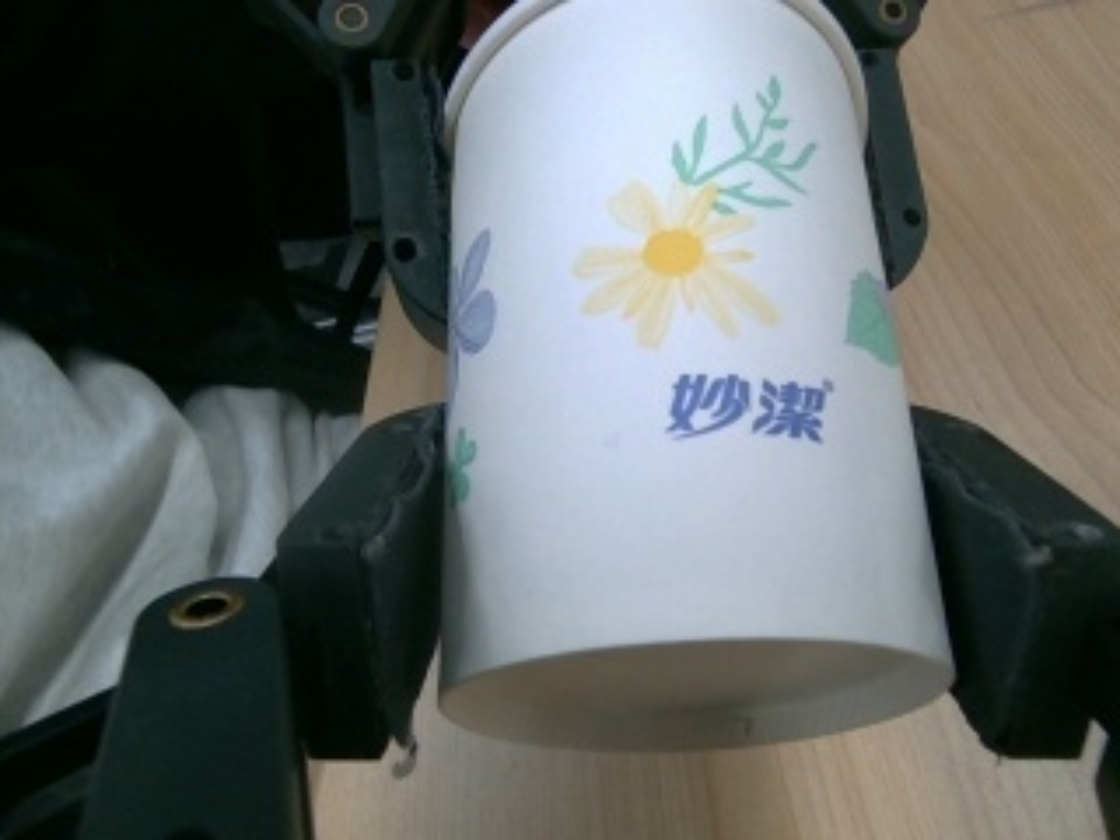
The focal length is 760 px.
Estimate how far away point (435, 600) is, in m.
0.083
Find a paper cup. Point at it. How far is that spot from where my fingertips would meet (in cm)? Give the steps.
Where the fingertips would meet: pixel (663, 477), depth ≈ 11.2 cm
Paper cup: pixel (694, 586), depth ≈ 6.6 cm
Ahead = object depth − fingertip depth = 6.6 − 11.2 = -4.6 cm
Right of the fingertips ≈ -0.1 cm
Down from the fingertips ≈ 0.6 cm
Total distance = √(ahead² + right² + down²) = √((-4.6)² + (-0.1)² + 0.6²) = 4.6 cm
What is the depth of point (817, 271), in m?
0.080
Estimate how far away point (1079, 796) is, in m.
0.171
